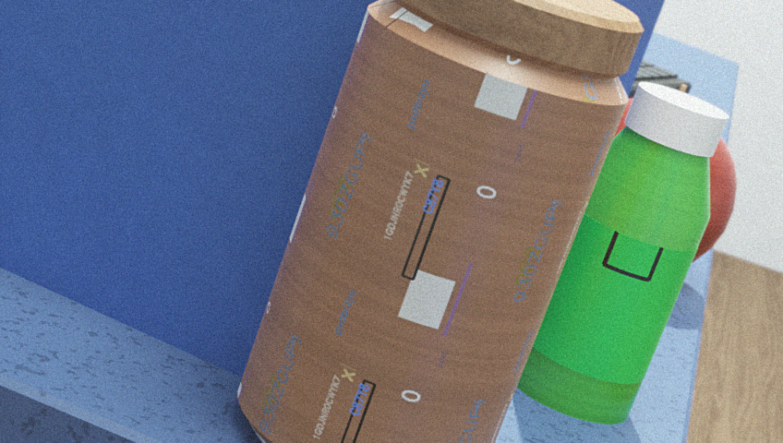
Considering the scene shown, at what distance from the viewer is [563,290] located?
545mm

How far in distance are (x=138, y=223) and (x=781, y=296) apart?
117.30 inches

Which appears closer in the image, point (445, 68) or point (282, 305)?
point (445, 68)

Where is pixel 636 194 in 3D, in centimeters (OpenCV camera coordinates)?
(7.6, -0.8, 53.0)

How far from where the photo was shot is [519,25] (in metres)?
0.403

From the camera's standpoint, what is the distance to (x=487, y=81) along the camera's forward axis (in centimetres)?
40.5

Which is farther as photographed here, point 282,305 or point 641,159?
point 641,159

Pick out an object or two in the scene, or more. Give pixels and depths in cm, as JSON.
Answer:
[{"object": "bottle", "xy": [627, 259], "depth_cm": 53.4}]

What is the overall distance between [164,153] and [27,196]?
0.047 metres

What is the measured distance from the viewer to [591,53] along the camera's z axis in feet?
1.348

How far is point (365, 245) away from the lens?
42.1cm

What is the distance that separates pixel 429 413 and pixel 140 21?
14.0 cm

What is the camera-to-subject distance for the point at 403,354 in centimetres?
42.4

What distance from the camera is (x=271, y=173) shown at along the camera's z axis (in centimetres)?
47.6

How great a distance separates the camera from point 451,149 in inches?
16.13

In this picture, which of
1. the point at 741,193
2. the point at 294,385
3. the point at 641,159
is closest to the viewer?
the point at 294,385

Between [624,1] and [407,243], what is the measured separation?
0.479 metres

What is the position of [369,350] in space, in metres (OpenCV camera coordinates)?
(-0.005, 0.032, 0.425)
